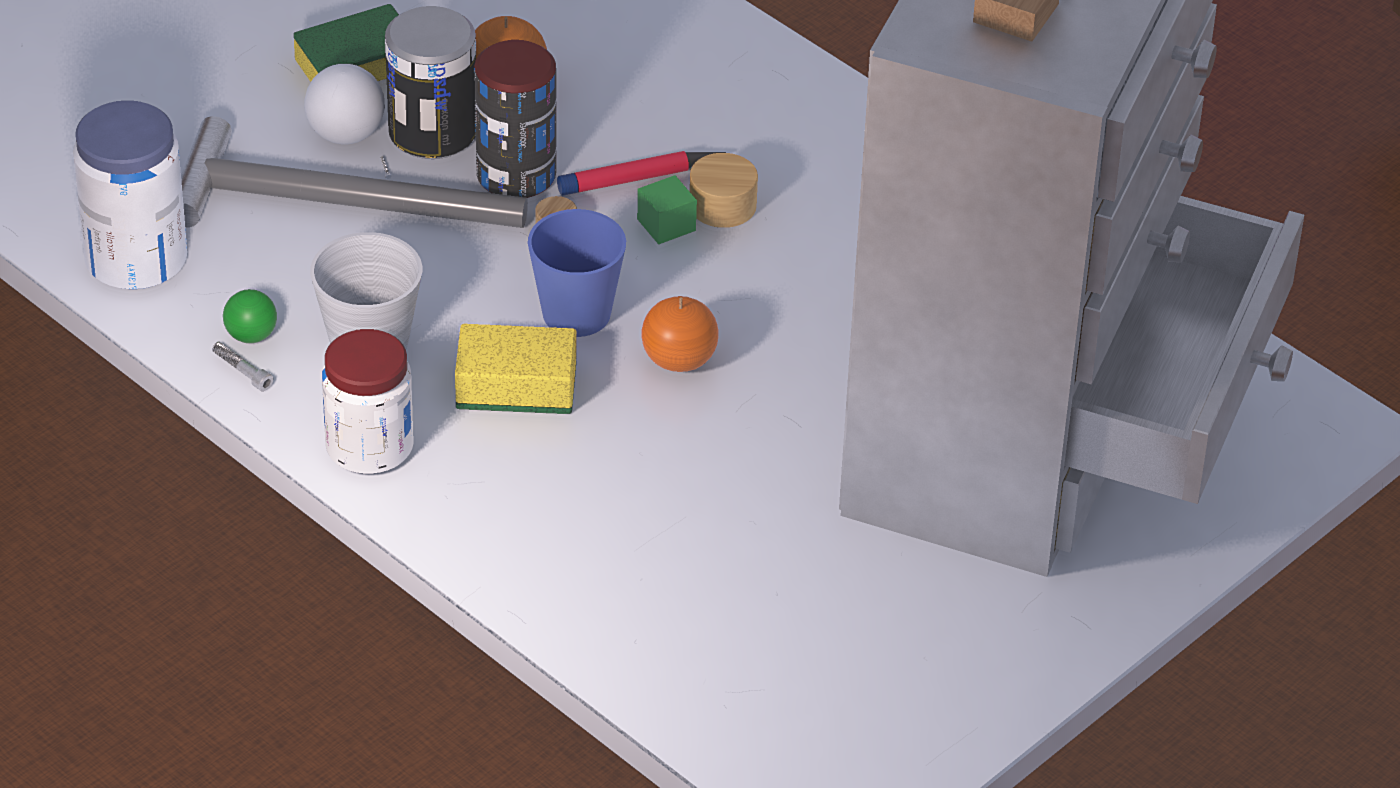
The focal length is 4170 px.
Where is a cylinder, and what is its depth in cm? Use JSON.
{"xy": [724, 189], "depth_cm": 340.0}
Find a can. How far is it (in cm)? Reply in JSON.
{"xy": [431, 82], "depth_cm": 340.7}
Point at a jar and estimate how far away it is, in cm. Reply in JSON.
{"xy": [130, 195], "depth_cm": 327.1}
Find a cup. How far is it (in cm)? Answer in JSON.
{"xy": [367, 284], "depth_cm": 331.2}
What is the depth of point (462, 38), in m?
3.412
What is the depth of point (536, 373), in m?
3.233
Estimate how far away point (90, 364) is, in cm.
430.9
